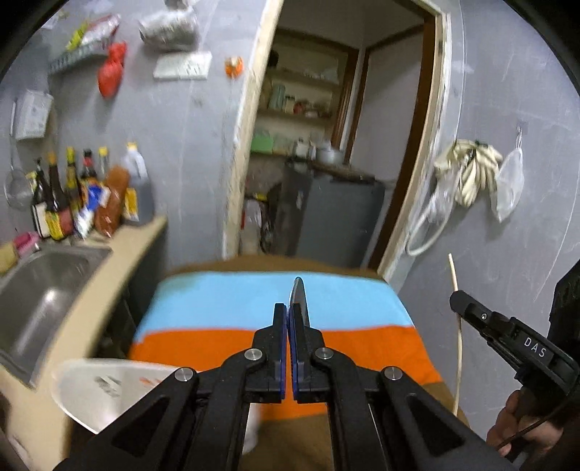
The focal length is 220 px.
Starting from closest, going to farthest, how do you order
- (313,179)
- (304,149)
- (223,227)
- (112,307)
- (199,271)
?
(112,307) < (199,271) < (223,227) < (313,179) < (304,149)

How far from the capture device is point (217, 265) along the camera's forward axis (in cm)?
48.9

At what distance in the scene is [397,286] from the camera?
1.03 m

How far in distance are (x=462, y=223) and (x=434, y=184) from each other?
8.14 inches

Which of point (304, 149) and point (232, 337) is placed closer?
point (232, 337)

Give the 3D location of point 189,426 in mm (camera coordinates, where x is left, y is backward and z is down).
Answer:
(30, -49, 55)

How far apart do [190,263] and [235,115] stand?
536 millimetres

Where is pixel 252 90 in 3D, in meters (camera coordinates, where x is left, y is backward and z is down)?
(0.103, -0.532, -0.481)

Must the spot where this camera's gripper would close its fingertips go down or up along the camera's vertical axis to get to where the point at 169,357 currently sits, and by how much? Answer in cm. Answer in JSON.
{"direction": "down", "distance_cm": 11.7}

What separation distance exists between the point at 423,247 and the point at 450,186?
0.956ft

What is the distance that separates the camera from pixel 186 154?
1.921ft

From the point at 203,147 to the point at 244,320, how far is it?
1.705ft

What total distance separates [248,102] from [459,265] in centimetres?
94.8

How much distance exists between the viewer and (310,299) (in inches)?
17.04

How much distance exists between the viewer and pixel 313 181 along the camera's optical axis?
42.01 inches

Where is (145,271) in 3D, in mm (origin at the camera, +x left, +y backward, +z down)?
(551, -746, 76)

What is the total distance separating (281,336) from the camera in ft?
0.30

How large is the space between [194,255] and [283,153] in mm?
1381

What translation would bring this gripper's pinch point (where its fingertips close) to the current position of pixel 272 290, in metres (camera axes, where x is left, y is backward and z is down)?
(0.028, -0.303, 0.039)

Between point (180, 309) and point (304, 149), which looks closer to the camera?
point (180, 309)

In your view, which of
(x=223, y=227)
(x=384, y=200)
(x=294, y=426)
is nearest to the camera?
(x=294, y=426)

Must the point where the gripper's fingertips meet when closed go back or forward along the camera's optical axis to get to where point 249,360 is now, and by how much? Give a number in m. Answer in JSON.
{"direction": "back", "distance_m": 0.057}

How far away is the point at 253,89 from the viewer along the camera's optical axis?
0.53 metres

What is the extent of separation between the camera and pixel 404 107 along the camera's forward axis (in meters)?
0.99

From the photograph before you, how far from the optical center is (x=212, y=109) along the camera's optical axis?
1.745 ft

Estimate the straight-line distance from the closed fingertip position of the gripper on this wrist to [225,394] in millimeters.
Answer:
77
